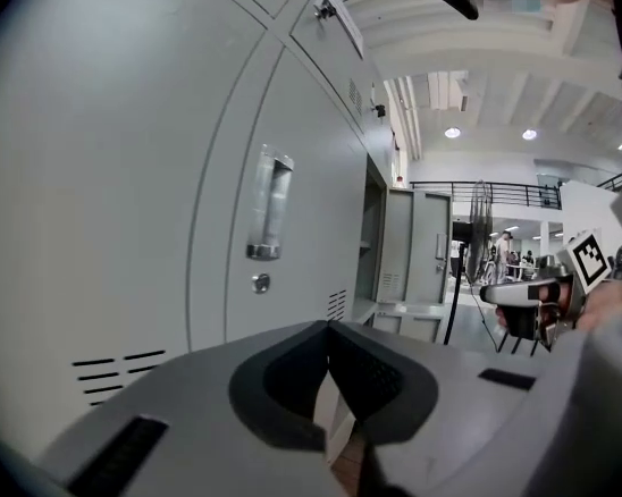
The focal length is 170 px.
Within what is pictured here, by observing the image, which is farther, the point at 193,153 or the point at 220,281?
the point at 220,281

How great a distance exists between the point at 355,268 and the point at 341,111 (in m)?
0.31

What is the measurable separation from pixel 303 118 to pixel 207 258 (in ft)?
0.62

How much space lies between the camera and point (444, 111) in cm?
310.7

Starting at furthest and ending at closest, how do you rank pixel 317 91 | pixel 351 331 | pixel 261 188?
1. pixel 317 91
2. pixel 261 188
3. pixel 351 331

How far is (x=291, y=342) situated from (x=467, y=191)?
22.104 feet

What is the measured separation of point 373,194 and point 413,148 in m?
5.94

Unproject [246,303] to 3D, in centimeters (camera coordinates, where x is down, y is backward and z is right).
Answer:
(5.0, -15.0, -5.8)

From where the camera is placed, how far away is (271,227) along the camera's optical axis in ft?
0.54

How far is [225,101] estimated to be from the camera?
0.340ft

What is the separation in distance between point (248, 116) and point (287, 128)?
0.05 m

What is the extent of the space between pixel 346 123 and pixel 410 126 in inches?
220.56

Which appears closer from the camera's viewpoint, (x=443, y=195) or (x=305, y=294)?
(x=305, y=294)

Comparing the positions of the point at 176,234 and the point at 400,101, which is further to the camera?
the point at 400,101

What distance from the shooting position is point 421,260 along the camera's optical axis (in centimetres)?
53.6

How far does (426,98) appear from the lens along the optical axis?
2.91 metres

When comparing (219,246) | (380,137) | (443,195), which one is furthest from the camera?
(443,195)

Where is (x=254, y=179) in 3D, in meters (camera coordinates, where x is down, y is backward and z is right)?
(-0.060, -0.142, -0.050)

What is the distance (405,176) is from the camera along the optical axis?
186.52 inches

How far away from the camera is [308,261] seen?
21.9cm

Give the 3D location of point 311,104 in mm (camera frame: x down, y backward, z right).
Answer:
(-190, -186, -2)

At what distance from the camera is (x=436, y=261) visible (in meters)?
0.53

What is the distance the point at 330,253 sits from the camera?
26.5cm
